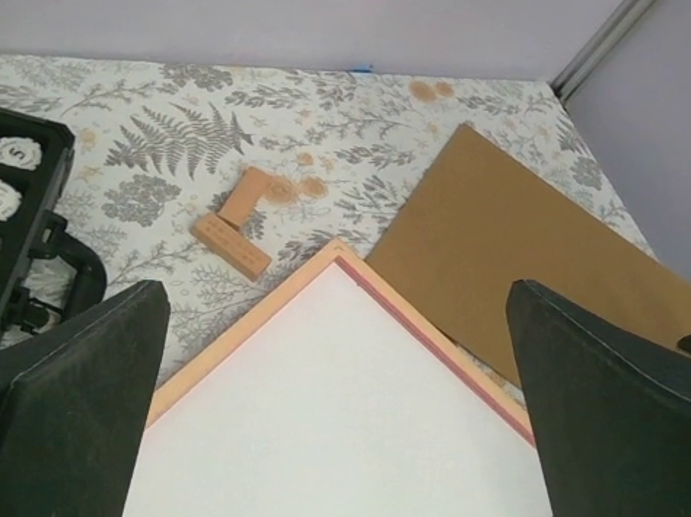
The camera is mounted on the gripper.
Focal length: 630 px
Operator: Which way is the board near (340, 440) from the fingertips, left or right, and how far? (in cm) Return JSON. Positive means right.
Robot: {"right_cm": -0.6}
Operator: Project the fingertip-to-board vector onto the approach axis: how long is it? (in cm) Return JSON.
Robot: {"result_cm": 10.5}
